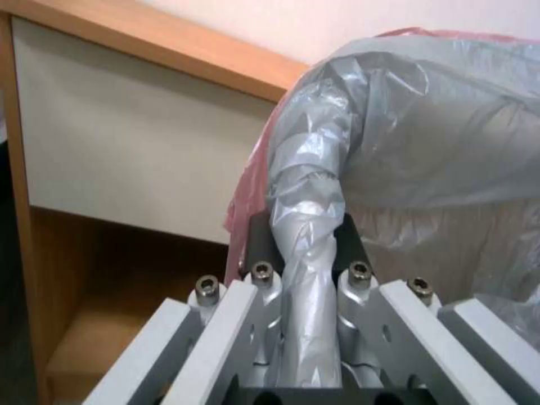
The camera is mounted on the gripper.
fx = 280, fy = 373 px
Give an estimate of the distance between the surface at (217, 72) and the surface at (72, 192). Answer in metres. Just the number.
0.183
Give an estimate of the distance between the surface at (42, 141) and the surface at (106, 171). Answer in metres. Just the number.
0.059
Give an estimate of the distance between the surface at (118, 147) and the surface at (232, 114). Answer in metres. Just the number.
0.117
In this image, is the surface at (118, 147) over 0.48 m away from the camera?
Nope.
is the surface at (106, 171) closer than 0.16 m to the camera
Nope.
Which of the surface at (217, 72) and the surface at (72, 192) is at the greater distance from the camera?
surface at (72, 192)
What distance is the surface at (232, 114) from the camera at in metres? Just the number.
0.277
